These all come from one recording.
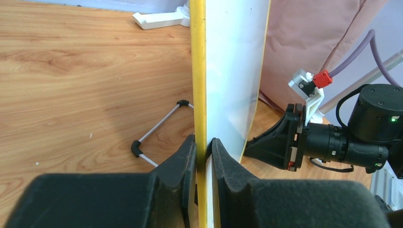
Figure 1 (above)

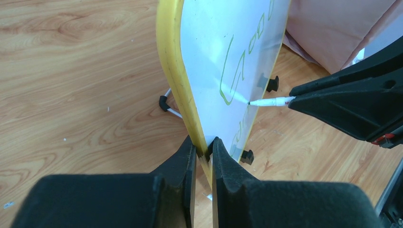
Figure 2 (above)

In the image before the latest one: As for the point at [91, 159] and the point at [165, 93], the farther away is the point at [165, 93].
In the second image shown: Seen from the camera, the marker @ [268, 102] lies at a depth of 9.0 in.
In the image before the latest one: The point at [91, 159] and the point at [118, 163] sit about 1.3 in from each other.
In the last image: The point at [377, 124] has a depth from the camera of 7.3 in.
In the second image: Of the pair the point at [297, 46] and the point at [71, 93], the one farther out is the point at [297, 46].
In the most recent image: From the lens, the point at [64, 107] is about 10.4 in away.
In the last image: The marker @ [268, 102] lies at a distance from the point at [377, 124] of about 4.0 in.
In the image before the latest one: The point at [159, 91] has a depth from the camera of 15.2 in.
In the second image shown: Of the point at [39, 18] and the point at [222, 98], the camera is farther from the point at [39, 18].
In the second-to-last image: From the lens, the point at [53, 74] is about 11.8 in away.
